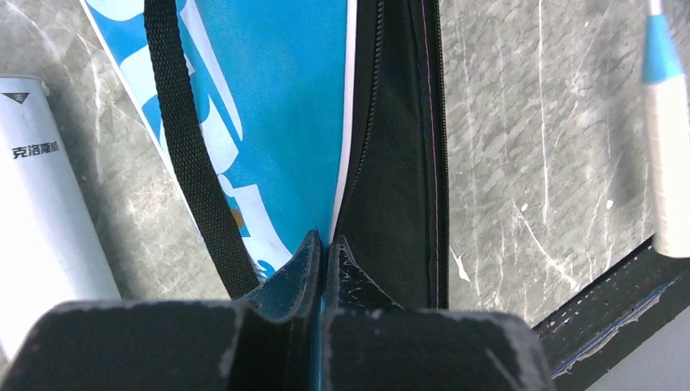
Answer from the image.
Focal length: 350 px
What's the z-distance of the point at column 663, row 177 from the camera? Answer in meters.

0.296 m.

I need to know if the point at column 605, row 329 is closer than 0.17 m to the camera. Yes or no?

No.

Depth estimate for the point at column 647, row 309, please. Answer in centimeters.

41.0 cm.

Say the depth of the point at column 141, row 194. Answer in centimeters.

25.6 cm.

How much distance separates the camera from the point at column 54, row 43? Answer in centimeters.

22.3 cm.

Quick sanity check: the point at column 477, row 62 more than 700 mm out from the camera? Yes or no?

No.

